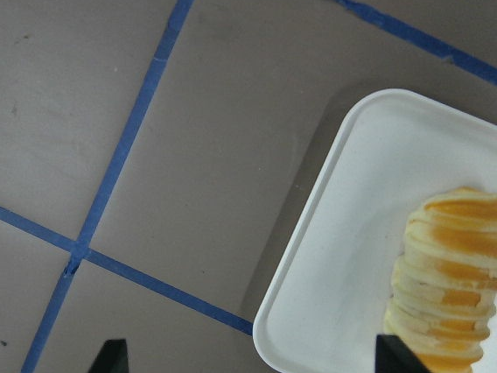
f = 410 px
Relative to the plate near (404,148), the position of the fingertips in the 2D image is lower.
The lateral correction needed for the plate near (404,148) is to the right.
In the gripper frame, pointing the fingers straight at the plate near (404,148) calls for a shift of 116 millimetres to the right and 79 millimetres up.
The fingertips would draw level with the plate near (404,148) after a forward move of 130 millimetres.
